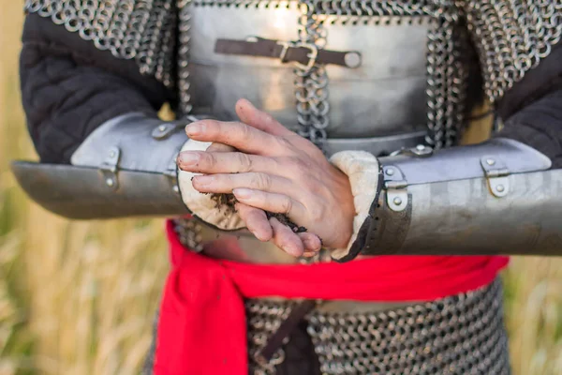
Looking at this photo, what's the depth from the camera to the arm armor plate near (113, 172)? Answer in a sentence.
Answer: It's 102.0 centimeters away.
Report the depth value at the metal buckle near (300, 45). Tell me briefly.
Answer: Approximately 103.2 centimeters.
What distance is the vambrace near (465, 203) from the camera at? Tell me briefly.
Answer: Around 94.2 centimeters.
